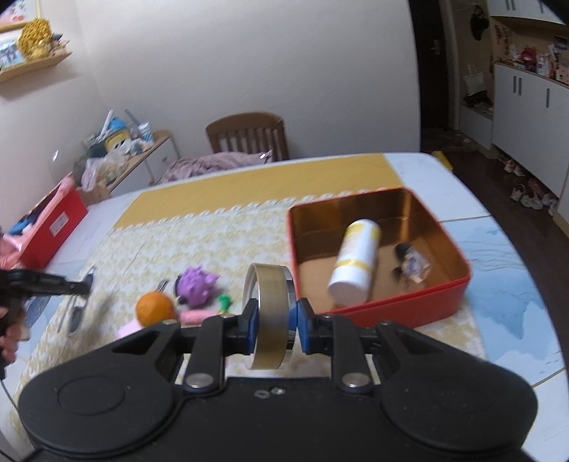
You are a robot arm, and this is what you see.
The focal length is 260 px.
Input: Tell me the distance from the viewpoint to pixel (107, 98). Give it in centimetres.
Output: Close to 107.3 cm.
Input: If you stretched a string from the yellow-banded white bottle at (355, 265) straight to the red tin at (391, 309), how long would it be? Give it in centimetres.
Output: My estimate is 6.5 cm.
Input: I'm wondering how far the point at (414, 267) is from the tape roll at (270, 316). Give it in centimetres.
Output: Around 21.7 cm, point to point.
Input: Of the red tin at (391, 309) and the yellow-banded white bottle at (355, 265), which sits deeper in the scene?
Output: The yellow-banded white bottle is more distant.
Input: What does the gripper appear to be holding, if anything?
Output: It appears to be holding a ring-shaped object with a tan inside, like a roll of tape.
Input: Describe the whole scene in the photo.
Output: A table with a patterned, map-like covering stands in a room with pale walls, and various small colourful objects and a red box sit on it. A wooden chair is behind the table, and white cabinets and a dark doorway are on the right. Black gripper parts fill the bottom of the view.
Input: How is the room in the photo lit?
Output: It is lit with soft, fairly even light, with the doorway at the back right darker.
